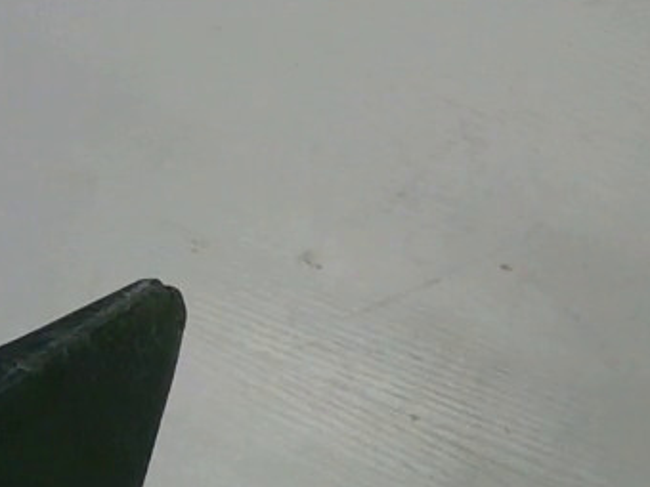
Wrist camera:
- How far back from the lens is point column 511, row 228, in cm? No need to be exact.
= 31
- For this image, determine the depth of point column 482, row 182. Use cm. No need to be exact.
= 31
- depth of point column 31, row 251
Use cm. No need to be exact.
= 32
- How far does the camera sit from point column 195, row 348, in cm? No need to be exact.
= 30
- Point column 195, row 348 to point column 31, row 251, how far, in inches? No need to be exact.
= 3
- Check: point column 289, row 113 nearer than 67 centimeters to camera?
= Yes
